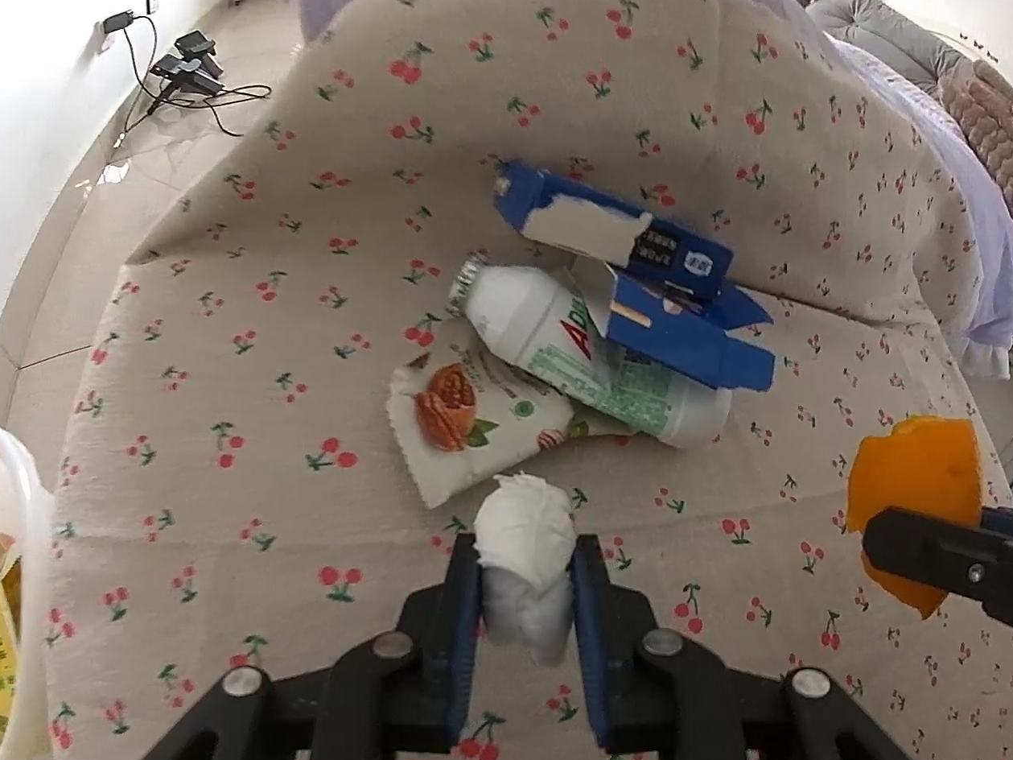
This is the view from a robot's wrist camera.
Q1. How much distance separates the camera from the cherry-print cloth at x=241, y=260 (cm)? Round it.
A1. It's roughly 20 cm from the lens.

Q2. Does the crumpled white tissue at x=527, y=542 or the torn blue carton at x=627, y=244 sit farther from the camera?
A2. The torn blue carton, by depth.

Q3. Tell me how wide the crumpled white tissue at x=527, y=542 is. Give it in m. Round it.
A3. I'd put it at 0.02 m.

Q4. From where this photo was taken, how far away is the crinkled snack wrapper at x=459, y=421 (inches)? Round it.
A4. It's 7 in away.

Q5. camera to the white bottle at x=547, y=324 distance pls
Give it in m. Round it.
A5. 0.17 m or so.

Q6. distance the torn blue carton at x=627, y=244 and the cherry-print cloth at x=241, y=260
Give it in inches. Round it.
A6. About 7 in.

